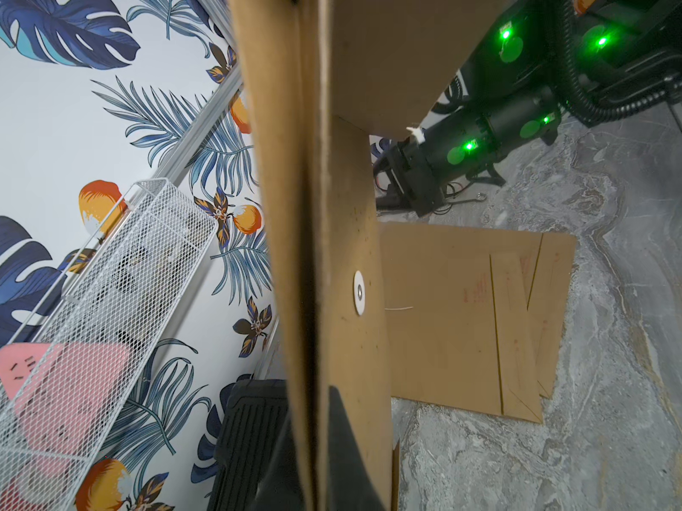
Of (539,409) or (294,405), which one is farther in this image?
(539,409)

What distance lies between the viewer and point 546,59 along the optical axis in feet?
0.769

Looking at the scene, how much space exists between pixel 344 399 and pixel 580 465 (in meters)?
0.406

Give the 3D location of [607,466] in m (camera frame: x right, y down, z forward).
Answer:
(0.290, 0.215, 0.349)

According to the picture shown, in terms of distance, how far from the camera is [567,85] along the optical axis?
236 millimetres

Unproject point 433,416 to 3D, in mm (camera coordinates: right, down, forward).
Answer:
(135, 223, 449)

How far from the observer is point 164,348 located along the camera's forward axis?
0.504 m

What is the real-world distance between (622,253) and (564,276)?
0.250 ft

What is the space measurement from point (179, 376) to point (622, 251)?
74.5 centimetres

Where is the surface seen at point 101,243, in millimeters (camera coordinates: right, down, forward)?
(-371, -18, 414)

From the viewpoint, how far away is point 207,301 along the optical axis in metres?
0.575

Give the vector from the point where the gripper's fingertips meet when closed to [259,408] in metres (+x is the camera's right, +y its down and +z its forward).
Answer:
(-0.138, 0.205, 0.409)

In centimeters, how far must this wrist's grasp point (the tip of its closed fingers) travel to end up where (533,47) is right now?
28.5

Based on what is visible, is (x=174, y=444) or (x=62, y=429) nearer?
(x=62, y=429)

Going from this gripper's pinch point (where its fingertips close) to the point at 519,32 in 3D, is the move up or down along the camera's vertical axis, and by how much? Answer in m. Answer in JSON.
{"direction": "up", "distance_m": 0.204}

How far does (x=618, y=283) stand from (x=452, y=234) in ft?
0.787

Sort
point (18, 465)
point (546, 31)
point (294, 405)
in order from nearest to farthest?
point (294, 405), point (546, 31), point (18, 465)

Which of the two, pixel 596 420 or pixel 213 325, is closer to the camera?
pixel 596 420

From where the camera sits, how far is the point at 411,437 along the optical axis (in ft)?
1.474

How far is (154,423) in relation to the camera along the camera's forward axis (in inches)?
19.38

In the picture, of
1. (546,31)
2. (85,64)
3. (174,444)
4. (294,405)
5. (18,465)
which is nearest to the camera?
(294,405)

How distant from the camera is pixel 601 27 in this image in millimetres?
211

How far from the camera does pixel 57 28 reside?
37.7 cm

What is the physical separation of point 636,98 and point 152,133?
25.15 inches

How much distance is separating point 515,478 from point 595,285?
0.878 ft

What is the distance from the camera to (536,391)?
0.404m

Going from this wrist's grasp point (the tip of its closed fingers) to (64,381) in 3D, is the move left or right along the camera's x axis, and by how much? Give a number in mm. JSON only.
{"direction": "left", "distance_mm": 301}
